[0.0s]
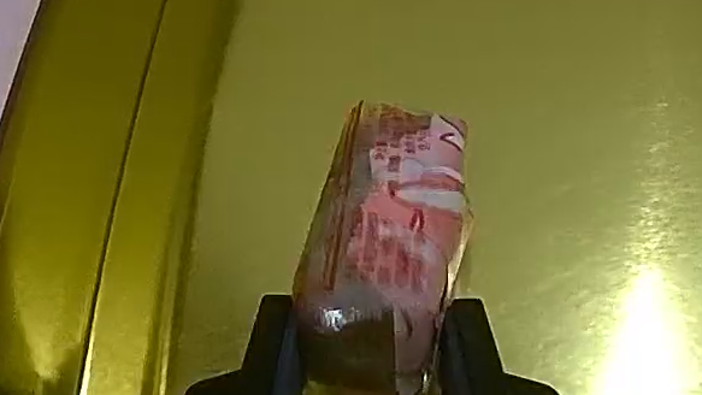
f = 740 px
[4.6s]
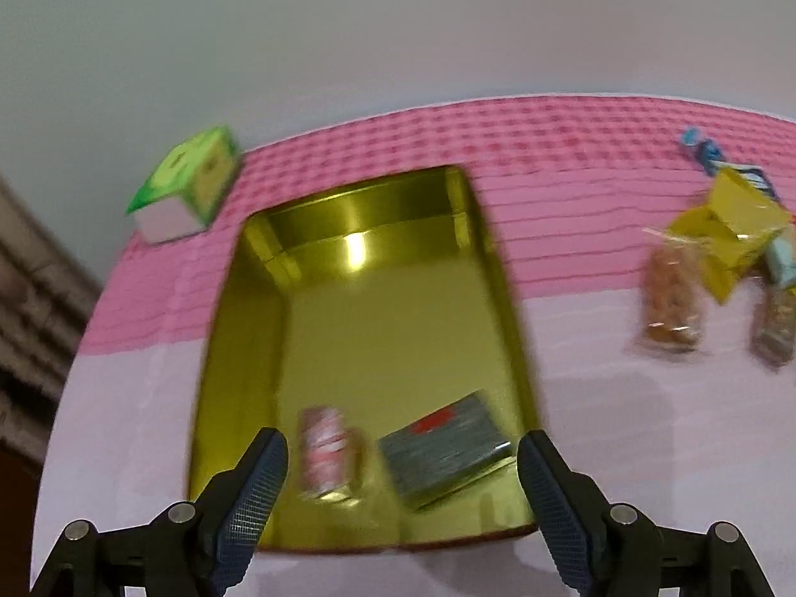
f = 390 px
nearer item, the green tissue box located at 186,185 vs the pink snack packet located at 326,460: the pink snack packet
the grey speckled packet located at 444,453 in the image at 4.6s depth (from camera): 175 mm
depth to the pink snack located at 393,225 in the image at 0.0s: 118 mm
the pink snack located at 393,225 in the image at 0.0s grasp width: 26 mm
